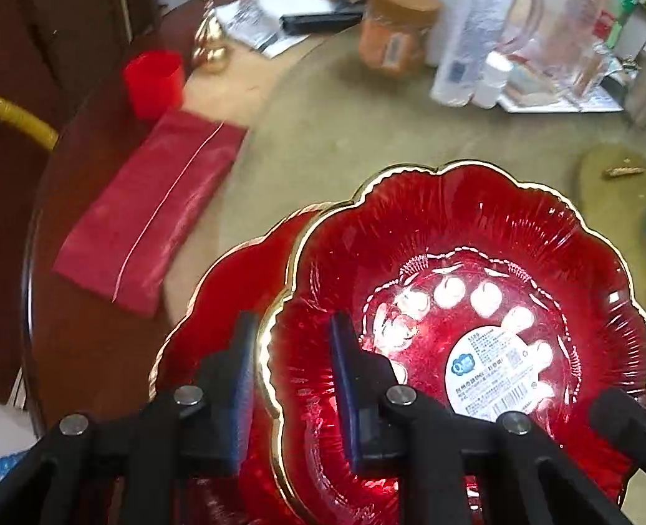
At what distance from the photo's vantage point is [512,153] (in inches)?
13.82

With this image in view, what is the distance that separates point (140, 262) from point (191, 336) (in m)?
0.10

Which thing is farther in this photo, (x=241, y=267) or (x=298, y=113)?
(x=298, y=113)

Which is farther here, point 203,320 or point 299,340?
point 203,320

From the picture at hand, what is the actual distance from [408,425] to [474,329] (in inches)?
3.13

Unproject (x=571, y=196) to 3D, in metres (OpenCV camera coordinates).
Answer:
(0.260, -0.061, 0.335)

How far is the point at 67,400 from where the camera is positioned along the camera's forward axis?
189 mm

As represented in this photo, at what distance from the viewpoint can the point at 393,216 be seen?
141 mm

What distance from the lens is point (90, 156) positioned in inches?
10.93

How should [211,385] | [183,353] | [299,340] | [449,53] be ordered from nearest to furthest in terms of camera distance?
[211,385]
[299,340]
[183,353]
[449,53]

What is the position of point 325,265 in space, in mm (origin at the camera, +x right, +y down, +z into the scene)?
(1, 1, 129)

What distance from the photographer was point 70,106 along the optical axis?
90.0 cm

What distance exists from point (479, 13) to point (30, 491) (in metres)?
0.37

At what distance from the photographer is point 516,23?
1.092ft

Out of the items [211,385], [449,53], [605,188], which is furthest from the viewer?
[605,188]

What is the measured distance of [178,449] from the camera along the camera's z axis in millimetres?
66

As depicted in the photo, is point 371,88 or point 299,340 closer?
point 299,340

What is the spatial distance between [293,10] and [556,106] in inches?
14.04

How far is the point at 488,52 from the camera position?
0.29 m

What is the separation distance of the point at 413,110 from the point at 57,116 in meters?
1.01

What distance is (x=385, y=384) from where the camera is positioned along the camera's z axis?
88 millimetres

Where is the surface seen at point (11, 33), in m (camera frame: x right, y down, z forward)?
(-0.772, -0.549, 0.589)

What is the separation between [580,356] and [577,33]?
17.95 inches
